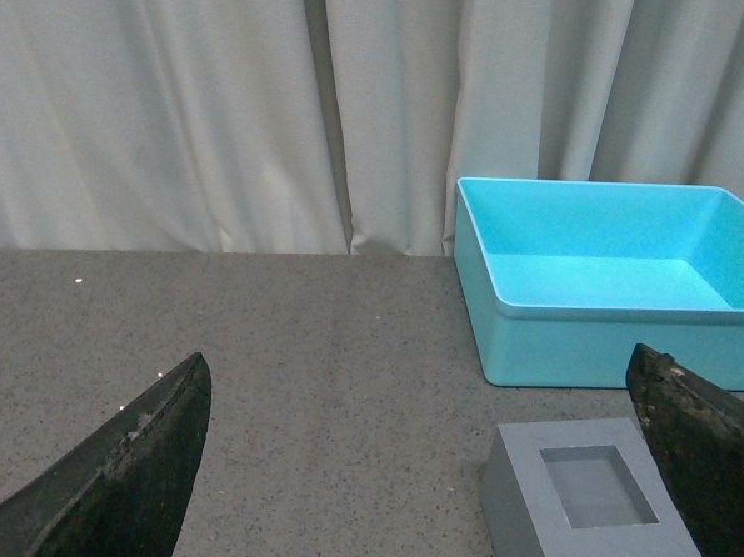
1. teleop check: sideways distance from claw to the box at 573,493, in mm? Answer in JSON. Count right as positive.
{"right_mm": 114}
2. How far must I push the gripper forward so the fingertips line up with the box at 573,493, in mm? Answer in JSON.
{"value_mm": 112}
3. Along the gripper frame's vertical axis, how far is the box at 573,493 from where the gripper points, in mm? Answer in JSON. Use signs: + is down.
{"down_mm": 196}
